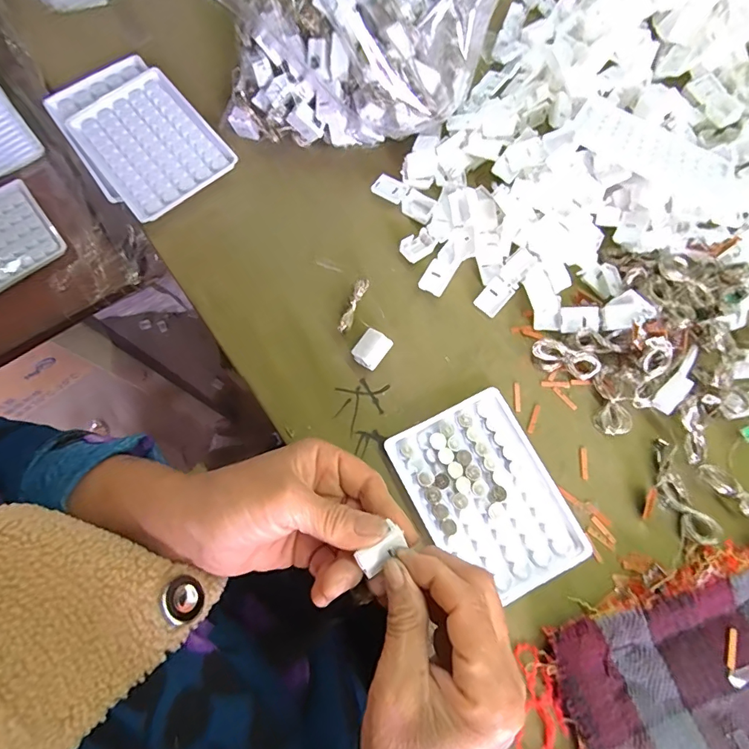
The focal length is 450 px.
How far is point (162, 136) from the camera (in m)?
0.37
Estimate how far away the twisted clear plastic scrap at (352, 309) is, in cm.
34.4
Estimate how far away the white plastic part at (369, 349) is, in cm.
33.6
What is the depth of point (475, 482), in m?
0.31
